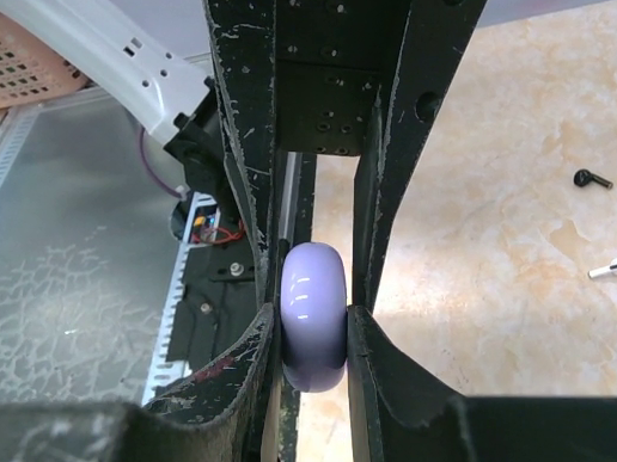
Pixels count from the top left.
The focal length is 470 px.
From this vantage point, how far off is the spot at pixel (384, 345), in centimetres?
=> 10.5 centimeters.
Which is the more faraway one, the spot at pixel (543, 129) or the spot at pixel (427, 54)?
=> The spot at pixel (543, 129).
Looking at this photo, what's the depth of the spot at pixel (283, 142), in centimetres?
=> 20.0 centimeters.
the depth at the spot at pixel (549, 322), in centimetres?
=> 36.9 centimeters.
Distance from camera to the spot at pixel (75, 112) minus distance to the spot at pixel (299, 312): what is it, in centimetres?
=> 64.5 centimeters.
